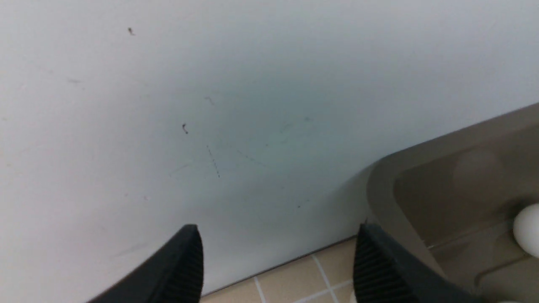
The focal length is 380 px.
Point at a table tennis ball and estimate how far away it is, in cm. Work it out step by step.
Position in the image: (526, 220)
Opposite edges: (526, 207), (526, 251)
Apparent span = 251 - 207 = 44 px
Actual span ≈ 3.2 cm
Distance from the camera = focal length × actual span / apparent span = 380 × 3.2 / 44 = 27.6 cm
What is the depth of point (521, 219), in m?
0.28
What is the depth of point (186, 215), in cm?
20.4
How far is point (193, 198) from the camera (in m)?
0.20
